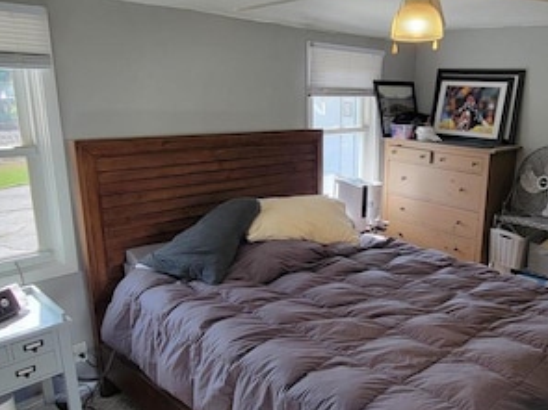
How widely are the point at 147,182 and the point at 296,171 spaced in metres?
1.09

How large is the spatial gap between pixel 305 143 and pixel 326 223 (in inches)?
33.4

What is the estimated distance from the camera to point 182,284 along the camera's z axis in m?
2.57

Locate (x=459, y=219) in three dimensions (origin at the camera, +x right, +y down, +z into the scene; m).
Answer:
(1.52, 0.12, 3.68)

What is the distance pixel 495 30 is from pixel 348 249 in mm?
2346

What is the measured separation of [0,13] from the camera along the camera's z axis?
250cm

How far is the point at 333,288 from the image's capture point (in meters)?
2.39

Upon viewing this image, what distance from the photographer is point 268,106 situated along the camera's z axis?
3.54 meters

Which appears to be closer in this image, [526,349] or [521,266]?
[526,349]

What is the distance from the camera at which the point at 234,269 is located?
2.65 meters

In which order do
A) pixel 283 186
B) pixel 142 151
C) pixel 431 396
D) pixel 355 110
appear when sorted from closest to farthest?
1. pixel 431 396
2. pixel 142 151
3. pixel 283 186
4. pixel 355 110

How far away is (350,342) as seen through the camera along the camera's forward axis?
1.90 meters

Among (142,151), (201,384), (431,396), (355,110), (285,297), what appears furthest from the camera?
(355,110)

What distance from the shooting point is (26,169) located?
9.11 ft

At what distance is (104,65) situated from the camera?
2.86 metres

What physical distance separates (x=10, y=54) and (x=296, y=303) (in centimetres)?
174

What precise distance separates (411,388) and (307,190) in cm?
230

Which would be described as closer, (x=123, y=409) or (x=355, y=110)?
(x=123, y=409)

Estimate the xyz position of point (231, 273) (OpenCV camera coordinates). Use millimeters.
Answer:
(-194, 368, 2633)

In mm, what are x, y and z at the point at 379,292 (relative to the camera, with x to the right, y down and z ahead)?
(543, 439, 2341)

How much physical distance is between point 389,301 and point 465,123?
234 centimetres

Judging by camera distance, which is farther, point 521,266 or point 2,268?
point 521,266

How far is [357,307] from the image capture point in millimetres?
2203
